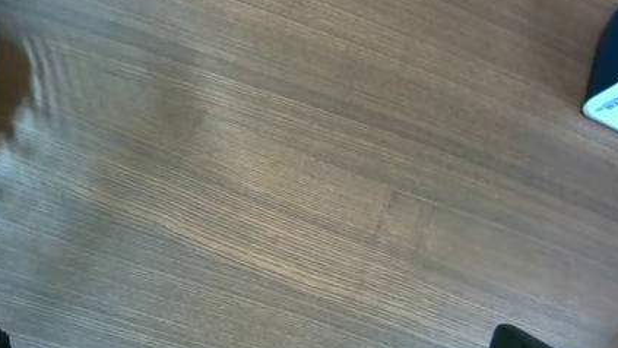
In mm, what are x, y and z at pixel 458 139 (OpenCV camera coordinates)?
(124, -29, 421)

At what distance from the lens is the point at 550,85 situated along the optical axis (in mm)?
458

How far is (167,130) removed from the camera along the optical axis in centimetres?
35.3

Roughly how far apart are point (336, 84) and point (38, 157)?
23.9cm

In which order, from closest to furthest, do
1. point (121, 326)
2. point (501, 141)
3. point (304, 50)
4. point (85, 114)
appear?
point (121, 326)
point (85, 114)
point (304, 50)
point (501, 141)

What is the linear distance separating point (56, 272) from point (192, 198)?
0.358 feet

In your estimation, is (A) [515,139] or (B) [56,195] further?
(A) [515,139]

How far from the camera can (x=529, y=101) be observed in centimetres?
44.9

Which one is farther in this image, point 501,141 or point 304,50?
point 501,141

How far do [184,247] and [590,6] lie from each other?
443mm

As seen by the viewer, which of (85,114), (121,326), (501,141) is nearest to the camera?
(121,326)

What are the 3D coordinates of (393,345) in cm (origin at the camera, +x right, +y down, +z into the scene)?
(6.3, 13.1, 37.0)

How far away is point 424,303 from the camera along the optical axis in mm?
383

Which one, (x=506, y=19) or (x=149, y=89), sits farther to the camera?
(x=506, y=19)

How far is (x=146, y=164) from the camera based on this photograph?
0.34 meters

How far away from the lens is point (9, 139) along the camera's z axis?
0.32 metres

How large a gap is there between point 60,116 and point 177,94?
0.290 feet

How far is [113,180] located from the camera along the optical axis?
33.5cm

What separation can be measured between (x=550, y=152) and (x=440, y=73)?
12.0 cm

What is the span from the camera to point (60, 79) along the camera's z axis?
338mm

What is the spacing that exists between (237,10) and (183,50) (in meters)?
0.06

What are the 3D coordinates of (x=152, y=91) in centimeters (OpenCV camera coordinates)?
(-12.1, -6.4, 35.6)

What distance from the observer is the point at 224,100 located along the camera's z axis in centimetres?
37.1
